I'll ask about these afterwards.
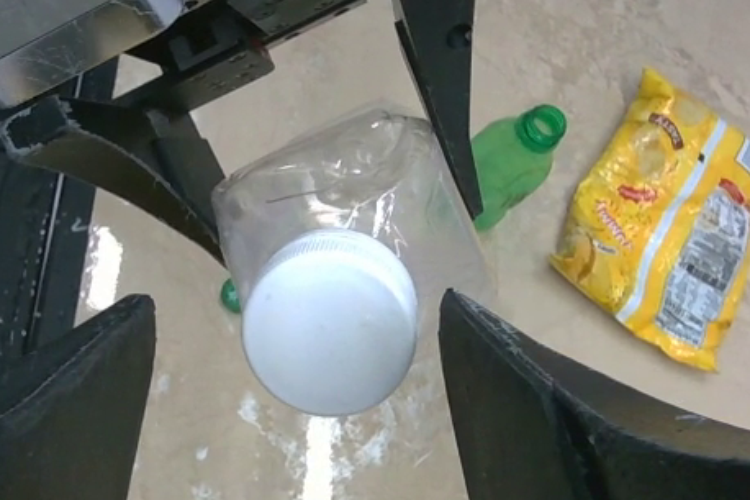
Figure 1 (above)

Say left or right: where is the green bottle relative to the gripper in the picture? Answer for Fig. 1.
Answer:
right
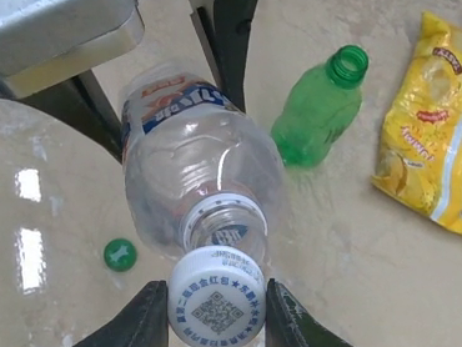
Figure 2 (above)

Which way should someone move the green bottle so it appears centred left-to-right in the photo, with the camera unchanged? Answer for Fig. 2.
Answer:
left
